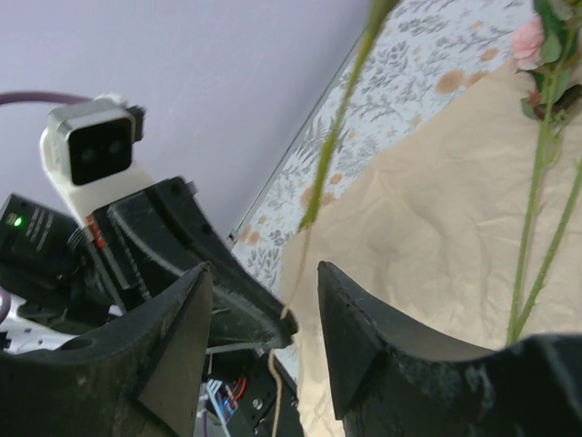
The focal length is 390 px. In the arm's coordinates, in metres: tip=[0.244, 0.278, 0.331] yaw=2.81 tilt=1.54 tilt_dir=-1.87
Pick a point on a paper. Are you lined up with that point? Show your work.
Paper: at (419, 229)
Where the gripper would land if lowered straight down: (542, 402)
Error right in the picture: about -0.056 m
Error up in the picture: about 0.204 m
Picture right, in the arm's axes = (cos(yaw), sin(yaw)) = (cos(2.81), sin(2.81)) = (-0.946, 0.326)
Picture up, in the arm's axes = (-sin(yaw), cos(yaw)) = (-0.326, -0.946)
Move = error right * picture right + error up * picture up = -0.056 * (-0.946, 0.326) + 0.204 * (-0.326, -0.946) = (-0.014, -0.211) m
Goal = tip + move = (0.244, 0.278) + (-0.014, -0.211) = (0.230, 0.067) m
Length of the move = sqrt((-0.014)^2 + (-0.211)^2) = 0.211 m
Lined up (within 0.02 m)? 0.211 >= 0.02, so no
